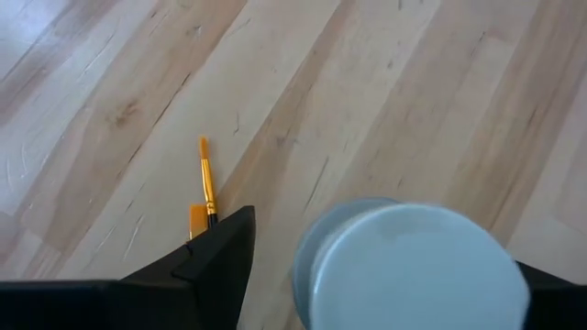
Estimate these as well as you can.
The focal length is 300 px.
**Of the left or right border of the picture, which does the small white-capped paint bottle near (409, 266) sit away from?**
Left.

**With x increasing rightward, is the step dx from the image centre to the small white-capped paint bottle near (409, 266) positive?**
Yes.

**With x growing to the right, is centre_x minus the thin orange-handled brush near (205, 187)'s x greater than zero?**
Yes.

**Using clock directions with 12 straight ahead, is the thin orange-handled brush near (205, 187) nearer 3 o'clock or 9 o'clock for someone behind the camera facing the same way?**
9 o'clock.

